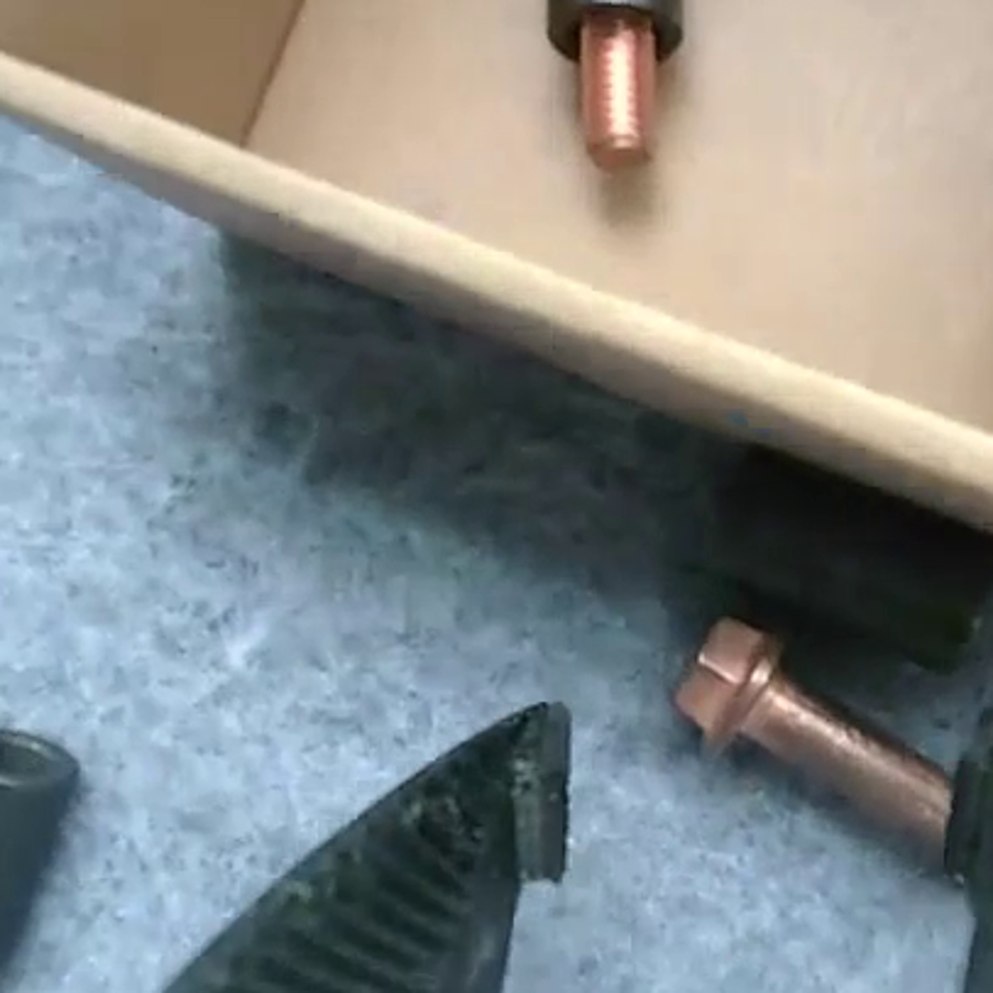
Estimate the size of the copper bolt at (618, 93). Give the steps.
Real size ≈ 2.0 cm
Edge pixels: (618, 8), (618, 169)
Size in pixels = 169 - 8 = 161 px
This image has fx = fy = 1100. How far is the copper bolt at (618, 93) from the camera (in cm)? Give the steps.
Distance = focal length * real size / size in pixels = 1100 * 2.0 / 161 = 13.7 cm
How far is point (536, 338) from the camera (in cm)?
12.3
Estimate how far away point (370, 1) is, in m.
0.159
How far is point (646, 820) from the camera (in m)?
0.149
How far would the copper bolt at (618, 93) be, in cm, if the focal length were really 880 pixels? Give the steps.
Distance = focal length * real size / size in pixels = 880 * 2.0 / 161 = 10.9 cm
